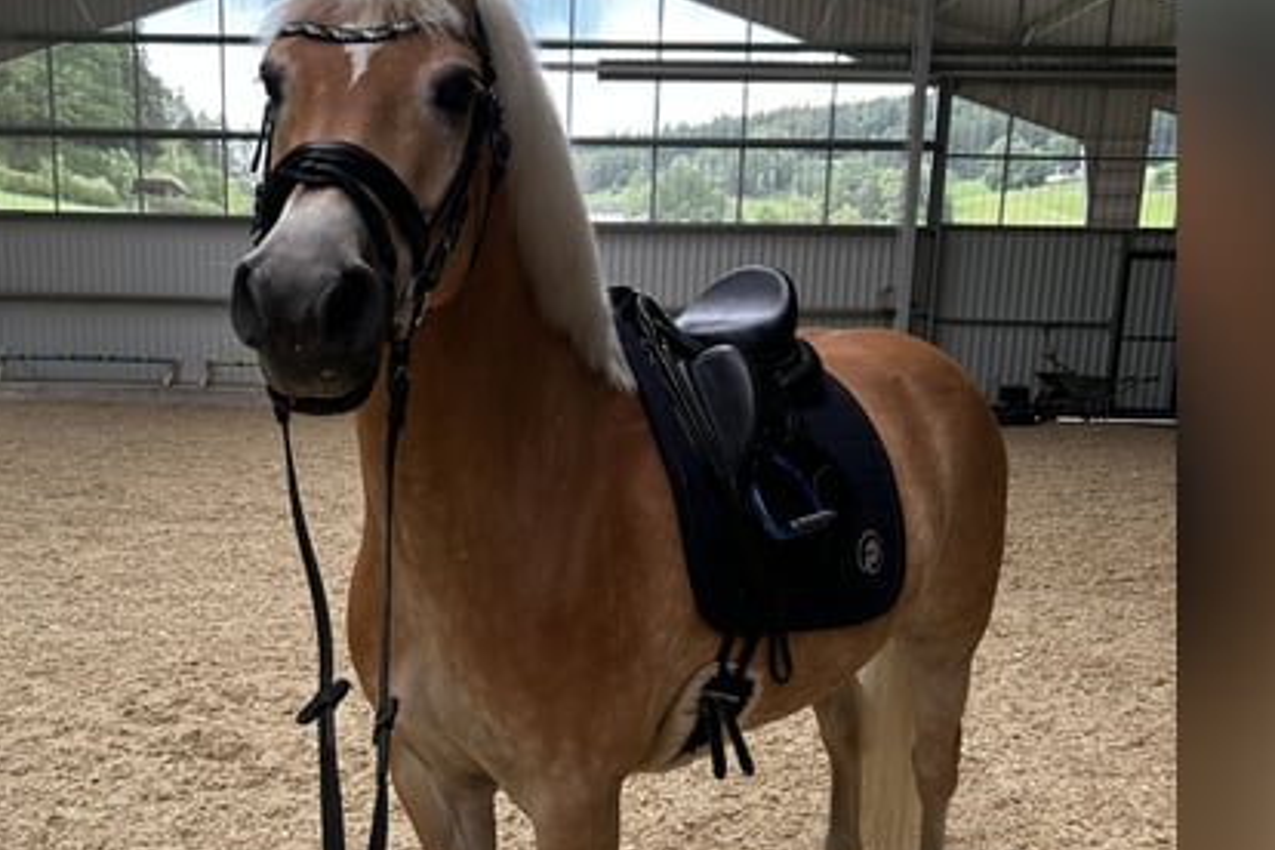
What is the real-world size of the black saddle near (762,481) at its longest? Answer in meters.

~0.72 m

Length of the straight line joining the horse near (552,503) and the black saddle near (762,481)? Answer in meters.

~0.40 m

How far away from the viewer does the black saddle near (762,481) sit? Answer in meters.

~2.14 m

